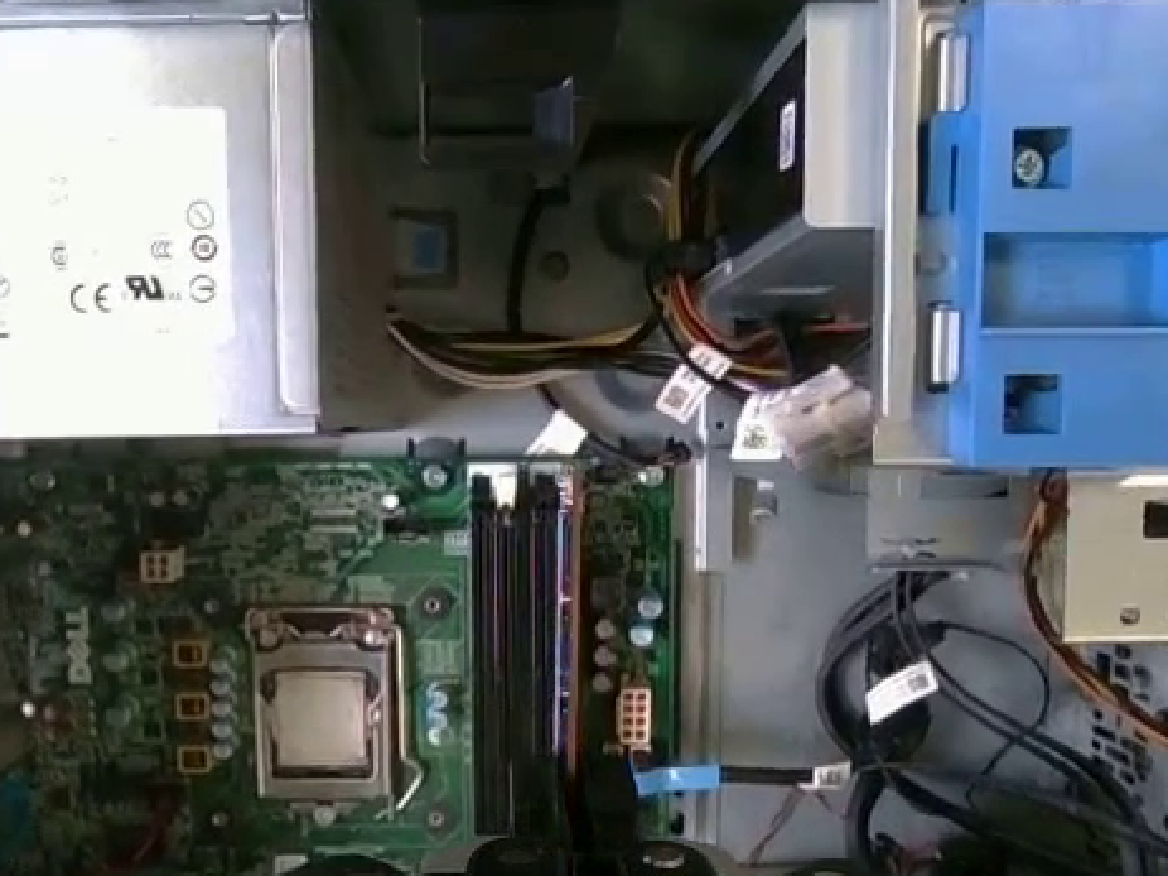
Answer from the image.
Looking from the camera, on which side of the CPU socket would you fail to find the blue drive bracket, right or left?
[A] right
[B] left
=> B
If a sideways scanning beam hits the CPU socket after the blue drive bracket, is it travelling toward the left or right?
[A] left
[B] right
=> A
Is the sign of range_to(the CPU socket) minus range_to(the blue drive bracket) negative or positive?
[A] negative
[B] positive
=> B
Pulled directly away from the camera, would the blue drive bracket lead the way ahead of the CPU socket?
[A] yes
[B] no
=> B
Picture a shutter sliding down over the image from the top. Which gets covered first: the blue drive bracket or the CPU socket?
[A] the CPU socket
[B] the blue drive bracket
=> B
